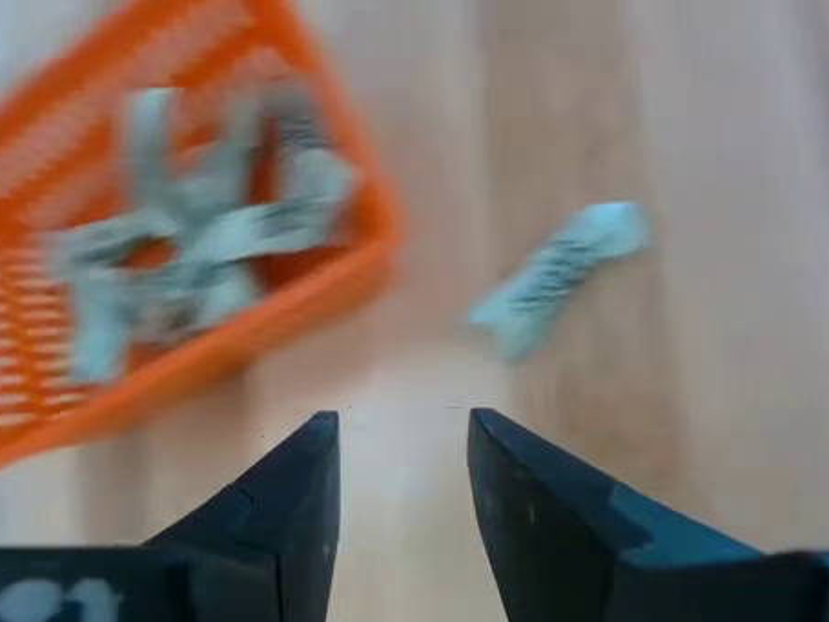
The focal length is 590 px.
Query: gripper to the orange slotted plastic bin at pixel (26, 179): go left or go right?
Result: left
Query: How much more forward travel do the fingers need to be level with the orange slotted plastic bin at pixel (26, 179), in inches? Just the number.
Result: 4.7
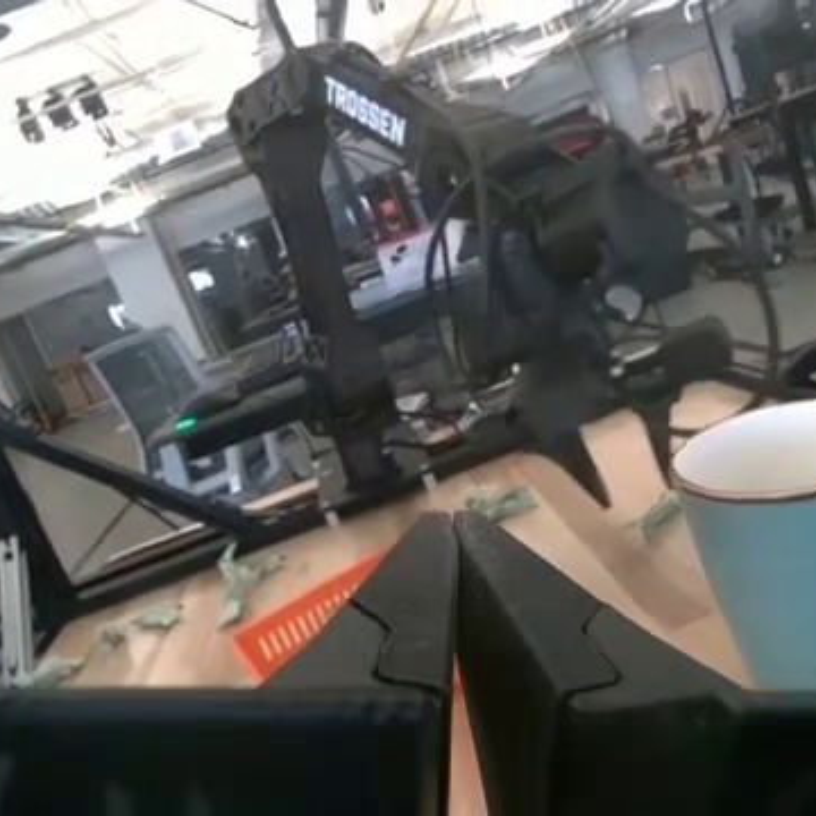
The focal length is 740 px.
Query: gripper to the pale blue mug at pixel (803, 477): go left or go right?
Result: right
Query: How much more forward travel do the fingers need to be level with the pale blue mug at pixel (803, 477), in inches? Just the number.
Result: 6.1
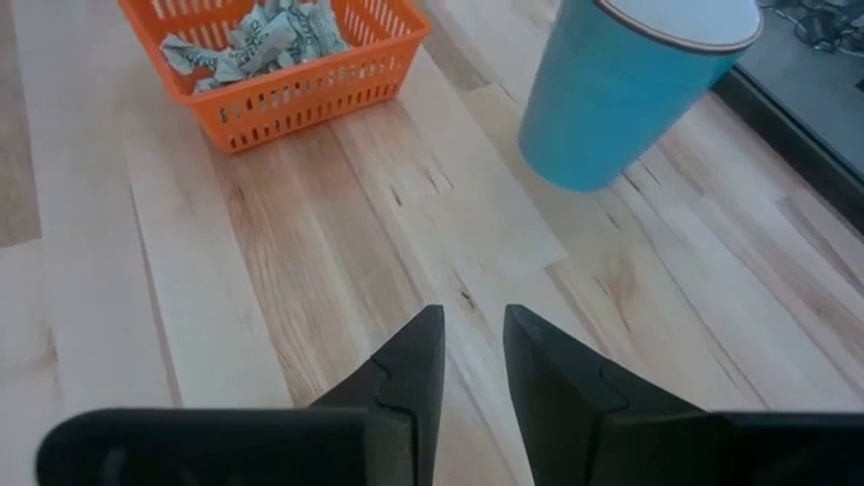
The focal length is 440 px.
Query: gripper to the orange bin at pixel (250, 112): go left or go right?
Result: left
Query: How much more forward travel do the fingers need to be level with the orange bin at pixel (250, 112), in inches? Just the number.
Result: 6.2
